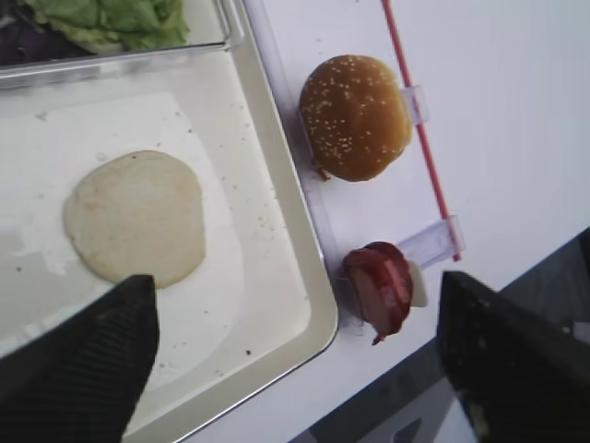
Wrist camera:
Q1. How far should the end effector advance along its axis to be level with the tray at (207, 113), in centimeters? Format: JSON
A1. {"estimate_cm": 23.0}

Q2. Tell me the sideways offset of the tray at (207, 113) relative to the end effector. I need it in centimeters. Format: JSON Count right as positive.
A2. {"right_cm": -6.3}

